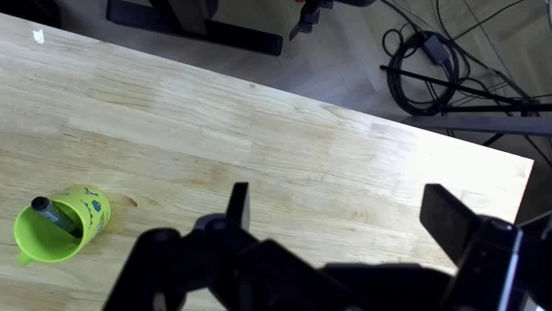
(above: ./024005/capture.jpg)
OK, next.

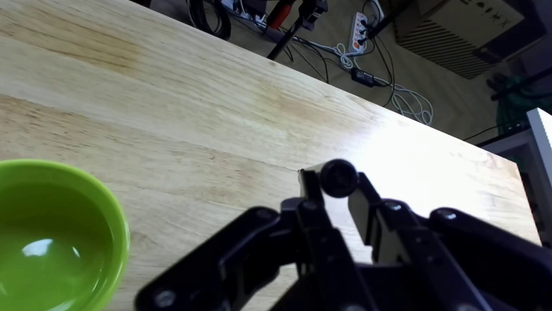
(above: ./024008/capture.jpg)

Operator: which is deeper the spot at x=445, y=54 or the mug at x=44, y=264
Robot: spot at x=445, y=54
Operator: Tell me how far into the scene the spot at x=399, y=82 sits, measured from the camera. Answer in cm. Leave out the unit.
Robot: 189.0
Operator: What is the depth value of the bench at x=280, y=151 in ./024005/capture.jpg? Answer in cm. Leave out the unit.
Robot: 54.7
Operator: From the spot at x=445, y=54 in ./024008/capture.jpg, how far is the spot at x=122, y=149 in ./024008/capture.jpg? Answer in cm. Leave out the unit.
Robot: 237.9
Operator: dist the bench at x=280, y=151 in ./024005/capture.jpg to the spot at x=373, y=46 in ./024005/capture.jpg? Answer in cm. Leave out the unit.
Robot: 91.5
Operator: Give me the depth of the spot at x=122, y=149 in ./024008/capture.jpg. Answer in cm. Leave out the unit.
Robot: 26.8
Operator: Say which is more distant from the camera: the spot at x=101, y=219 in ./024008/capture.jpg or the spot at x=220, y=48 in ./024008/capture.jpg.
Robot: spot at x=220, y=48 in ./024008/capture.jpg
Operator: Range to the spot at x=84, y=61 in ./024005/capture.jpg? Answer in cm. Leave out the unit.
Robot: 48.6
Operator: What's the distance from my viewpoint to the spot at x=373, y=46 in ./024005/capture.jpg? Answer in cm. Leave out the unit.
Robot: 126.7
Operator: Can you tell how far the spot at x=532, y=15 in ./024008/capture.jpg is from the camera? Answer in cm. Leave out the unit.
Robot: 198.4
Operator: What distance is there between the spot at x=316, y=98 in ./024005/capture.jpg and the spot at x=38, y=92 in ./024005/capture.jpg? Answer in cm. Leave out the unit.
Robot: 94.0
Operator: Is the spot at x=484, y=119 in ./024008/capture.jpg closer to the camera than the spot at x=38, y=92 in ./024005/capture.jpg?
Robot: No.
